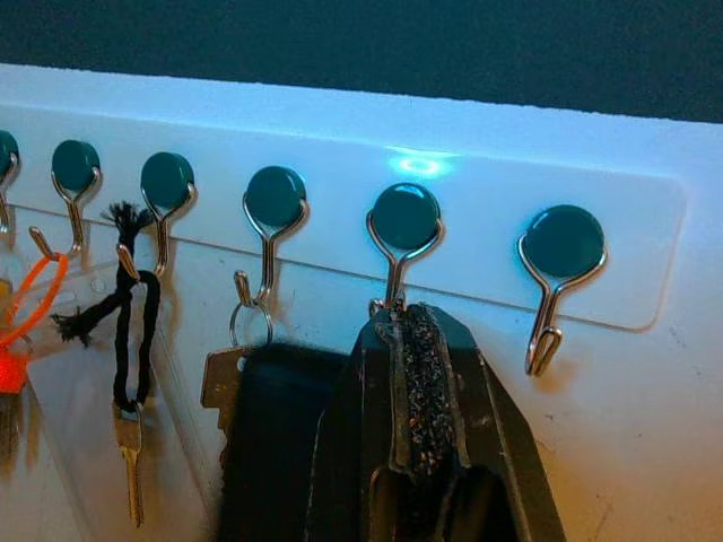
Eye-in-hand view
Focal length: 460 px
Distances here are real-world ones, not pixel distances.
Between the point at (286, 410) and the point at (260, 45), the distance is 10.8 cm.
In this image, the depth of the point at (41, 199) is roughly 16.8 cm.
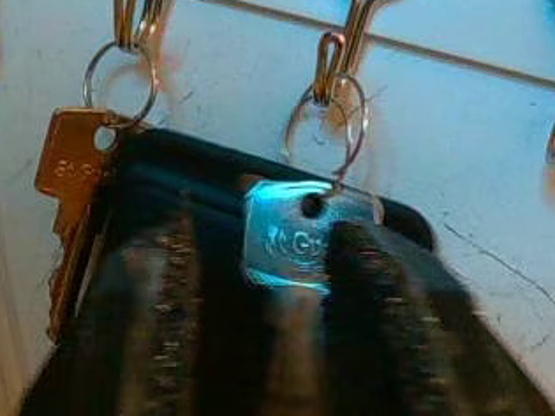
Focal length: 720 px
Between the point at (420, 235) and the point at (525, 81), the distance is 3.2 cm.
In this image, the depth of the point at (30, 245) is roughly 15.3 cm.
